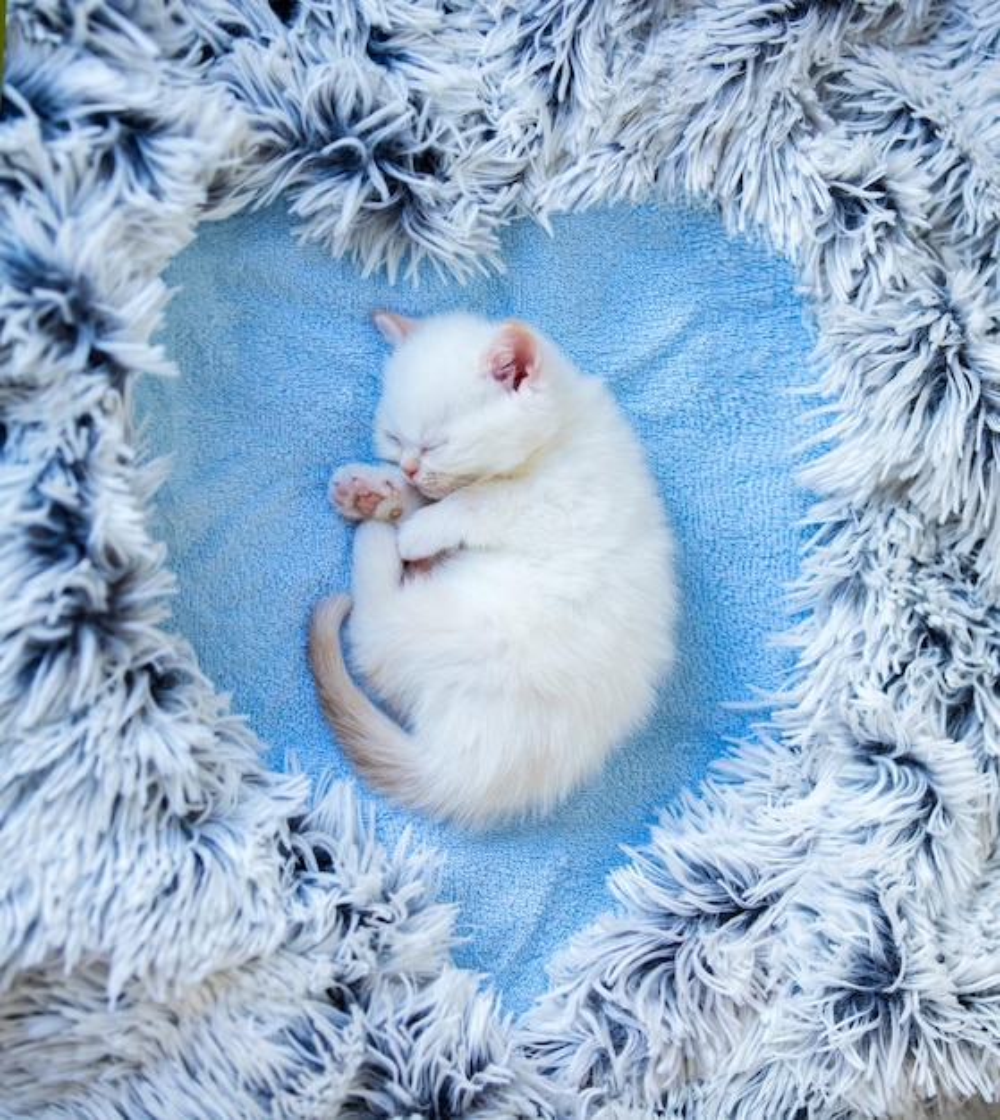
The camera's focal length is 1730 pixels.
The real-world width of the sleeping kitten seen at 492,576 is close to 10.2 cm.
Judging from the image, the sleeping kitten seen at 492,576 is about 16.0 cm long.
